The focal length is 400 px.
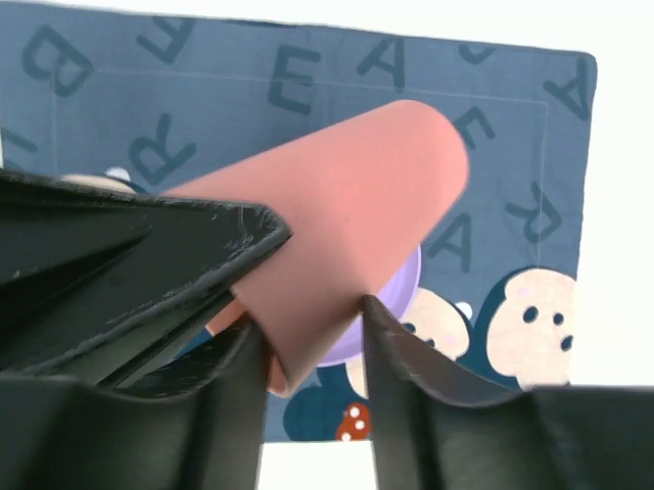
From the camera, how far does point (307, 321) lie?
125 millimetres

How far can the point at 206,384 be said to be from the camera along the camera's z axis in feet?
0.236

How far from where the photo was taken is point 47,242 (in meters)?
0.093

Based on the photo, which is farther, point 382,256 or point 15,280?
point 382,256

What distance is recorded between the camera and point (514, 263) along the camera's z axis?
42.1cm

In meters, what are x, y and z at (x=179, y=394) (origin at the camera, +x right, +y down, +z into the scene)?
(-0.024, 0.023, 0.063)

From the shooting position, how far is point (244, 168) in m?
0.138

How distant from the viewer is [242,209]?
11.6 centimetres

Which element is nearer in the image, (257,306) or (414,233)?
(257,306)

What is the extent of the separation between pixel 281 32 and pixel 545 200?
12.46 inches

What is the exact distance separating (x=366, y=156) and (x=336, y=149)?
0.46 inches

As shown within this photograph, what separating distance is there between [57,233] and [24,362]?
0.033m

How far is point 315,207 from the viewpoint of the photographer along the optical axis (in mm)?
132

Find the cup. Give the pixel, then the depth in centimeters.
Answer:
(358,225), 13.9 centimeters

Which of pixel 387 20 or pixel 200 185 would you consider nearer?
pixel 200 185

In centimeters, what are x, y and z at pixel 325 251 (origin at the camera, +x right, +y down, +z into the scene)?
(0.0, 0.1, 12.9)

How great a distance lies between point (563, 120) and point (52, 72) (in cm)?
49.9

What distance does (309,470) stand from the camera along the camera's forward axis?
420mm
